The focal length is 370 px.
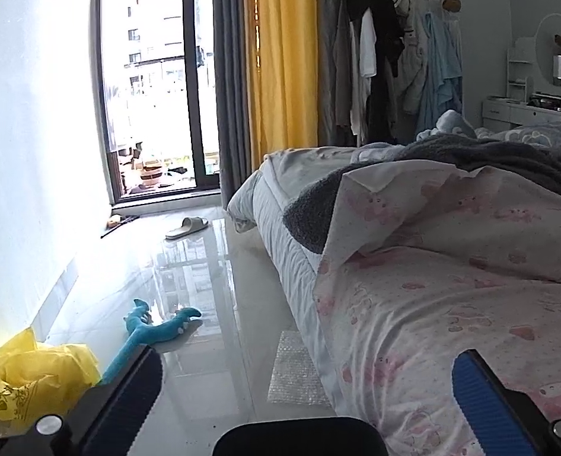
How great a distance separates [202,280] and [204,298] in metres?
0.136

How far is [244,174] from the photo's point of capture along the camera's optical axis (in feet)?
6.769

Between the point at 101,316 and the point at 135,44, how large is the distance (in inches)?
72.53

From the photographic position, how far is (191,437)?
70.6cm

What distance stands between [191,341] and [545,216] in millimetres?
968

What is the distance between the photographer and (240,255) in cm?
157.2

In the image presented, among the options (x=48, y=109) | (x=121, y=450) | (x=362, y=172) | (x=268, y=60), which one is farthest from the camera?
(x=268, y=60)

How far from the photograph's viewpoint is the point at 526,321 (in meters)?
0.327

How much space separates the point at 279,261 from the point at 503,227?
58.0cm

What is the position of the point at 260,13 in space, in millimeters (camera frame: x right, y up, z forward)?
(-131, 1198, 1790)

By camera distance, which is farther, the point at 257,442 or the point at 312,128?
the point at 312,128

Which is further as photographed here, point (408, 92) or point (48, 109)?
point (408, 92)

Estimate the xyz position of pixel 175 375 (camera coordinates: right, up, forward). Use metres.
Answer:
(-0.289, -0.393, 0.904)

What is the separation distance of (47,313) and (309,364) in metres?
0.946

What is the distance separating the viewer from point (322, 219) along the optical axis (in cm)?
53.1

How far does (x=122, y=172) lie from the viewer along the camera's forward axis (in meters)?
2.437

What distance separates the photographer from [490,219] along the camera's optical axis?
47.5 cm

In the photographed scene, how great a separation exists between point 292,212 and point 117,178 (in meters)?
2.069

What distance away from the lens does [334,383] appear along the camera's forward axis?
537mm

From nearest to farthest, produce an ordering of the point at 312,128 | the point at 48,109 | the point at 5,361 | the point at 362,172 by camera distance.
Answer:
the point at 362,172
the point at 5,361
the point at 48,109
the point at 312,128

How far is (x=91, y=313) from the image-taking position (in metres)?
1.196

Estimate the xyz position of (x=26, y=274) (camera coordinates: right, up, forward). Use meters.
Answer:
(-0.866, -0.142, 1.016)

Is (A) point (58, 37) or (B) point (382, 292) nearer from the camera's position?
(B) point (382, 292)
